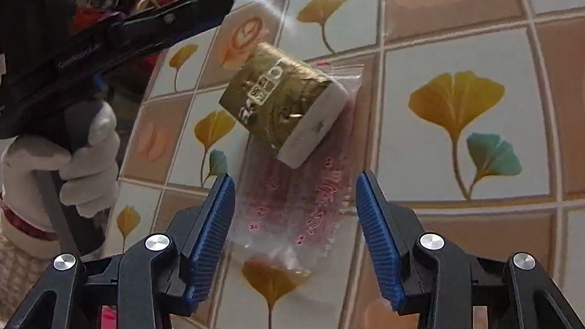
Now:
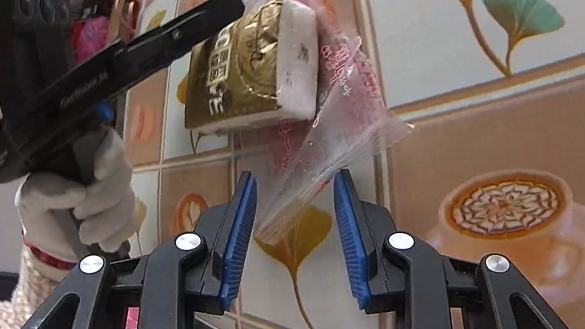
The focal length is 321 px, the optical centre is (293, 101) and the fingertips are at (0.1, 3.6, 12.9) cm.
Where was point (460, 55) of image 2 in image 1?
[438, 176]
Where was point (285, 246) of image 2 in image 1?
[269, 282]
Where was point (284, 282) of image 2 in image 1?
[261, 311]
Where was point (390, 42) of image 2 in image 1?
[389, 150]
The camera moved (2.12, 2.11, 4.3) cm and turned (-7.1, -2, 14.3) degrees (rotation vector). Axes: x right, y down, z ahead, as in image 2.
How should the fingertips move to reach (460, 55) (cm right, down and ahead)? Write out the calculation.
Match in image 1: (438, 176)
Lens distortion: too large to triangulate
Estimated depth ≈ 12.0 cm
Right of the camera ≈ 6.9 cm
Down from the camera ≈ -1.9 cm
Offset = (right, down, depth) - fingertips = (6.9, -1.9, 12.0) - (0.1, 3.6, 12.9) = (6.8, -5.5, -0.9) cm
Would the fingertips close on that exact spot? no
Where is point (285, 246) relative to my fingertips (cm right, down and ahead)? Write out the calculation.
Match in image 1: (269, 282)
Lens distortion: too large to triangulate
Estimated depth ≈ 16.6 cm
Right of the camera ≈ -0.4 cm
Down from the camera ≈ 8.1 cm
Offset = (right, down, depth) - fingertips = (-0.4, 8.1, 16.6) - (0.1, 3.6, 12.9) = (-0.5, 4.5, 3.7) cm
Would the fingertips close on that exact spot? no
